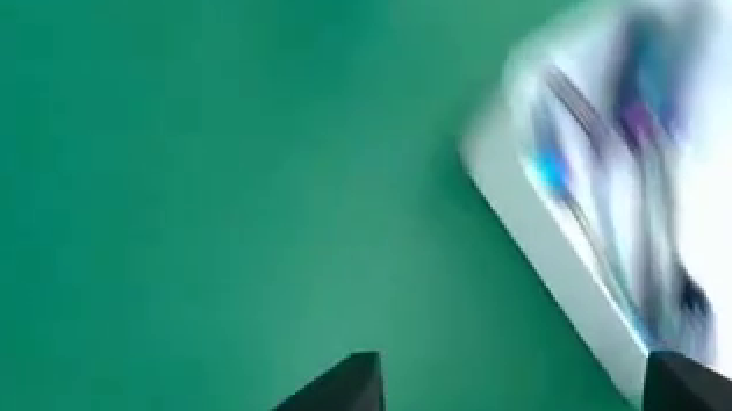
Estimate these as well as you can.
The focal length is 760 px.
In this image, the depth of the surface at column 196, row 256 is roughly 0.356m.
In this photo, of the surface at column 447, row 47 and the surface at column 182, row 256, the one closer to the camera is the surface at column 182, row 256.
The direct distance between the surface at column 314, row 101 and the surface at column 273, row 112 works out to 0.022m.
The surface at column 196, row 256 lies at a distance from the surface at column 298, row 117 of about 0.086m.
